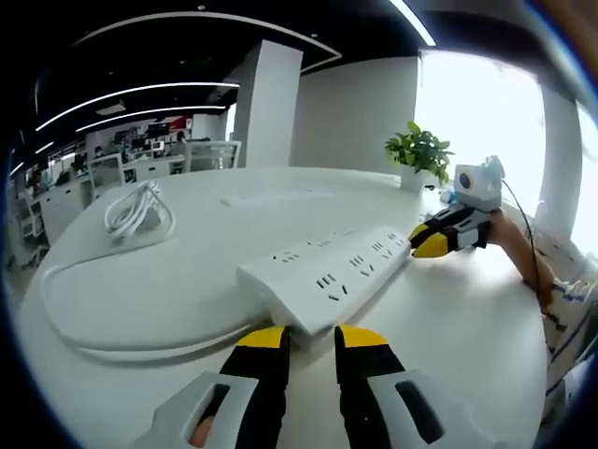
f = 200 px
Prompt: From where this photo was taken, how far away is the flat white bar near [280, 195]?
Response: 19.0 inches.

Prompt: the depth at the long white power strip near [327, 271]?
Response: 5.6 inches.

Prompt: I'd like to know which is nearer the camera: the point at [387, 137] or the potted plant near [422, 150].
Response: The potted plant near [422, 150].

